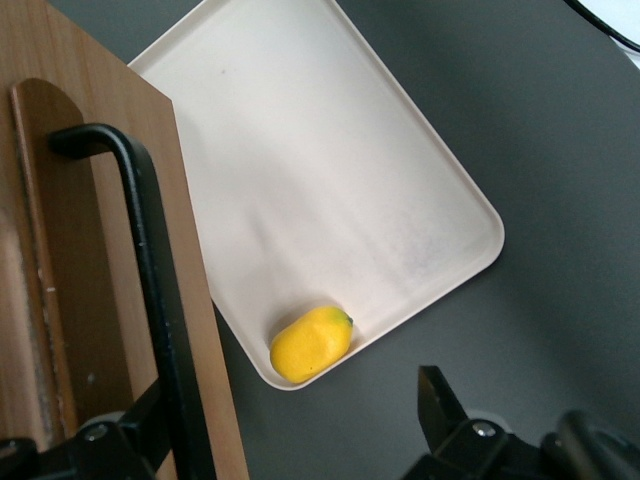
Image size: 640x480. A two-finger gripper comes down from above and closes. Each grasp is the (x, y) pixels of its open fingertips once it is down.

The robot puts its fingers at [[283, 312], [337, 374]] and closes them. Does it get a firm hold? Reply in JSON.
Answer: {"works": true}

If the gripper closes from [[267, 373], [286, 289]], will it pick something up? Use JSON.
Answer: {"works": false, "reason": "slips"}

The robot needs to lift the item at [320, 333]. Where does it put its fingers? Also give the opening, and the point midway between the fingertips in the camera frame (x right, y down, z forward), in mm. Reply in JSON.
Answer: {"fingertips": [[293, 308], [337, 371]], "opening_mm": 72, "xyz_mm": [-9, 94, 365]}

